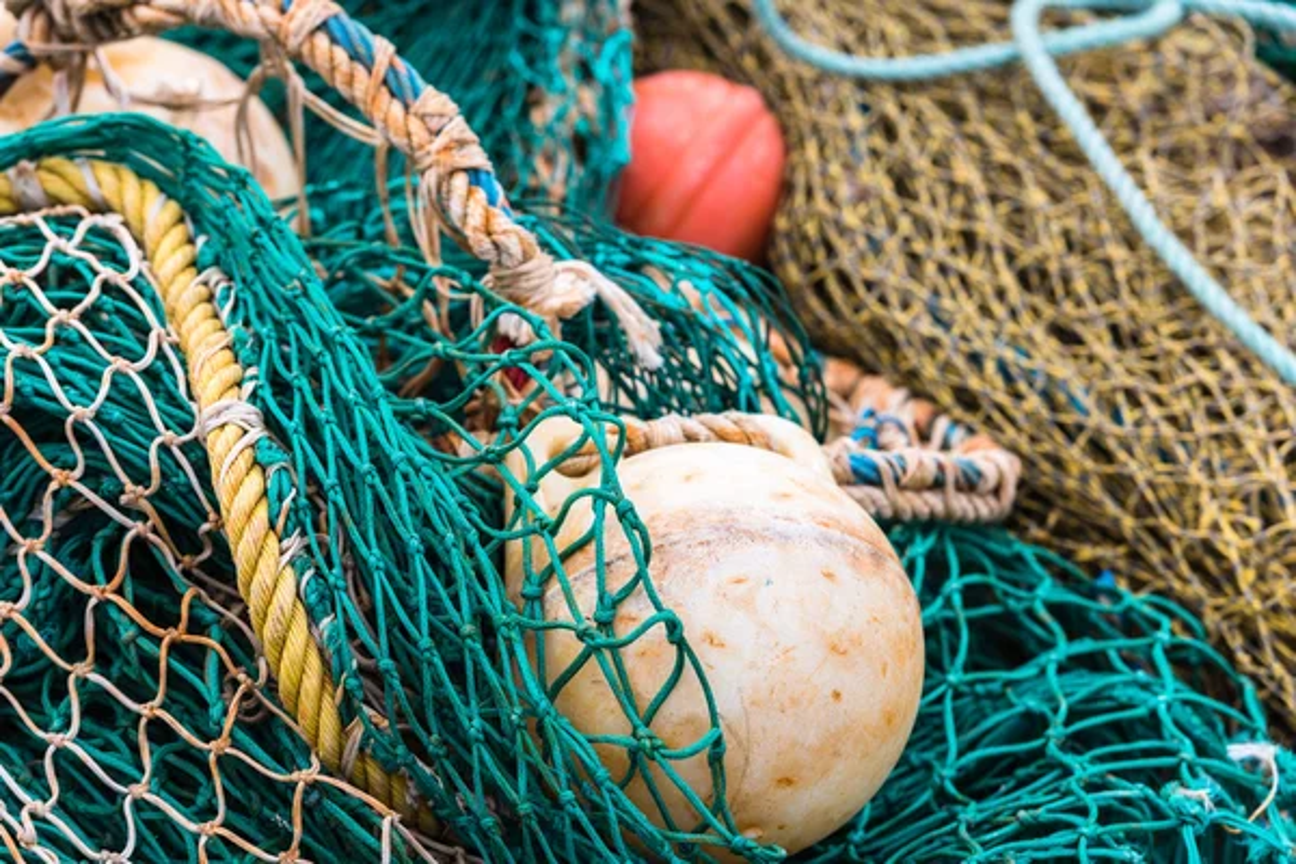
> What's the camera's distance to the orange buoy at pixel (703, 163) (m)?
1.66
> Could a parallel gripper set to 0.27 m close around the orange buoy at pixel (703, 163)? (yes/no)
Yes
